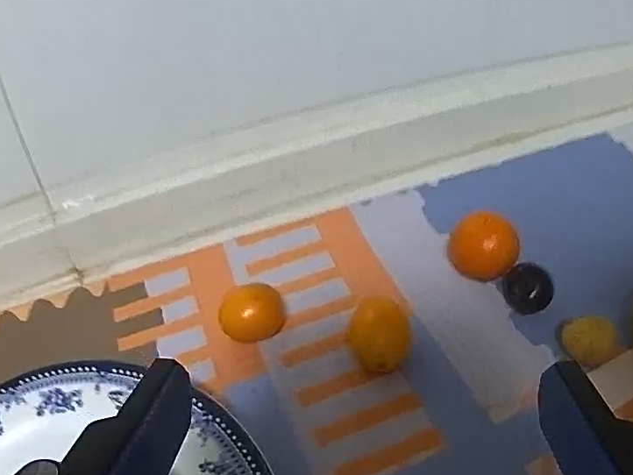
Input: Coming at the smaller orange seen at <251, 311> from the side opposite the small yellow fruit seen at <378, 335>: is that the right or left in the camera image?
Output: Left
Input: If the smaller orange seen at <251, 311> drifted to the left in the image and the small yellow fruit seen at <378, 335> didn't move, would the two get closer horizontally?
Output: No
